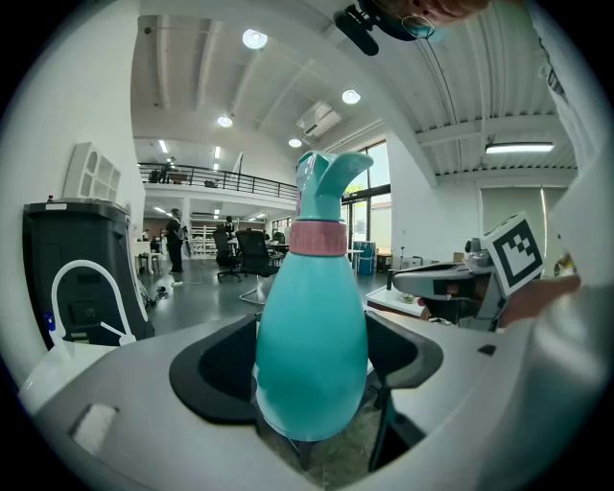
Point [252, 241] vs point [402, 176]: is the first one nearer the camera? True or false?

True

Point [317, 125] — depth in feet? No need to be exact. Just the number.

12

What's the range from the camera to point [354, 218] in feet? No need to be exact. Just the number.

16

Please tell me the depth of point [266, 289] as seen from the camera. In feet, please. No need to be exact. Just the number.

7

